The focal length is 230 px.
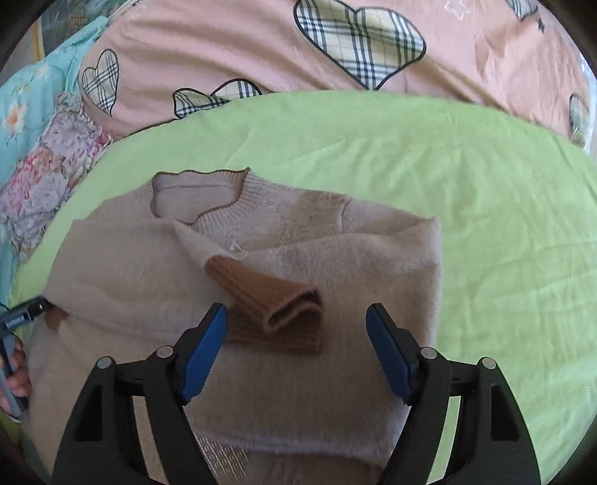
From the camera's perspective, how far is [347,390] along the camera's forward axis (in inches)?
4.09

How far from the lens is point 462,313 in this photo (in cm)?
12.5

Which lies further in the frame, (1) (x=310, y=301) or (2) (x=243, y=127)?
(2) (x=243, y=127)

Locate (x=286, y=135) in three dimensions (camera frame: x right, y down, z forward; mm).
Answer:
(-13, -149, 283)

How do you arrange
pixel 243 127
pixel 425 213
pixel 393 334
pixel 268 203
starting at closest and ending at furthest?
1. pixel 393 334
2. pixel 425 213
3. pixel 268 203
4. pixel 243 127

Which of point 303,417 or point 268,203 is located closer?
point 303,417

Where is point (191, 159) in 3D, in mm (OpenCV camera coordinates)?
(-153, -127, 292)

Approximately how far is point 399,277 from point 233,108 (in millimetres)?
379

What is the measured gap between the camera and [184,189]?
0.819 ft

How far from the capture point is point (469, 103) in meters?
0.252

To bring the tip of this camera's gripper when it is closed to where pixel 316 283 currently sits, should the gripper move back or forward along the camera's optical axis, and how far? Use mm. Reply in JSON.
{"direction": "forward", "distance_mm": 27}

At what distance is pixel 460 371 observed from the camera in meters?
0.062

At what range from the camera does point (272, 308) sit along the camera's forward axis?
0.390ft

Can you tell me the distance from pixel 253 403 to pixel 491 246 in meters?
0.218

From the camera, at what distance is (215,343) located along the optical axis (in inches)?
3.69

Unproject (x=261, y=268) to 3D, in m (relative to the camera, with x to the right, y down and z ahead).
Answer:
(-0.027, 0.016, 0.172)

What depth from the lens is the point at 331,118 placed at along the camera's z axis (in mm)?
287

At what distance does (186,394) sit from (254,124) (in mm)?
345

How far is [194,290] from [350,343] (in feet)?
0.392

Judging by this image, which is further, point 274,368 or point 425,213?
point 425,213

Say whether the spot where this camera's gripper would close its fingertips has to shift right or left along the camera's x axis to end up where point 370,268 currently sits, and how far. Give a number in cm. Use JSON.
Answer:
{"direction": "right", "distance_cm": 4.8}

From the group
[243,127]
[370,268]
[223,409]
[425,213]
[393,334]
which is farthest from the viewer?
[243,127]

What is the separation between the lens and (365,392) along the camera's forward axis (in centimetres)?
9.9

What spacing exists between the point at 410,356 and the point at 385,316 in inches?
1.03

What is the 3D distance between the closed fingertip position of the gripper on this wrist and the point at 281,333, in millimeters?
19

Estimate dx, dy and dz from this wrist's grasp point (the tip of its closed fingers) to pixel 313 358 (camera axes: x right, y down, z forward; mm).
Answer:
(9, 29, -4)

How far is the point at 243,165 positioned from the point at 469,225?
0.256m
